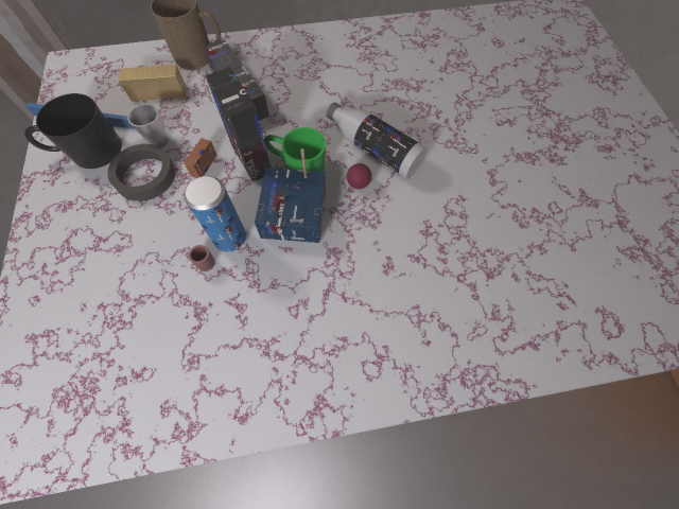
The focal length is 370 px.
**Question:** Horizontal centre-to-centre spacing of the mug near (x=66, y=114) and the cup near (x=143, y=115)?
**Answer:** ~111mm

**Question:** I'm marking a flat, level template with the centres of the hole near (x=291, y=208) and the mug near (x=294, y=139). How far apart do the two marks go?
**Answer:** ~114mm

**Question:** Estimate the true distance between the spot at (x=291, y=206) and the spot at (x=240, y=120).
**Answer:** ~141mm

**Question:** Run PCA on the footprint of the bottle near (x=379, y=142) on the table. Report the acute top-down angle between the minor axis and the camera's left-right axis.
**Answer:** ~52 degrees

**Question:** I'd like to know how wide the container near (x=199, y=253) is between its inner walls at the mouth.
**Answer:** ~24mm

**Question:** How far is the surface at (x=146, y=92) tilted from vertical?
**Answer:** ~0 degrees

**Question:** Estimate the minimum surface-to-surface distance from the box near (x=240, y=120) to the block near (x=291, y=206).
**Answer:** ~21mm

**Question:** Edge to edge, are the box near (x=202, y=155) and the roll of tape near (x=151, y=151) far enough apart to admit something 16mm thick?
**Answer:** Yep

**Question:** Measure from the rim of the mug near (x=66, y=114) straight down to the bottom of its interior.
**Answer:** ~77mm

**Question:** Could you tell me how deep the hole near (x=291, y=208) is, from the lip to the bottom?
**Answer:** ~5mm

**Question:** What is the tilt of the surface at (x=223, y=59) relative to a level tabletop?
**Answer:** ~0 degrees

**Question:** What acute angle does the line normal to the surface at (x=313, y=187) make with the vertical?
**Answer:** ~0 degrees

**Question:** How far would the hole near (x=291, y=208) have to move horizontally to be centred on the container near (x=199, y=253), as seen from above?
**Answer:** ~152mm

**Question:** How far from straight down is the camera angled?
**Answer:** ~24 degrees

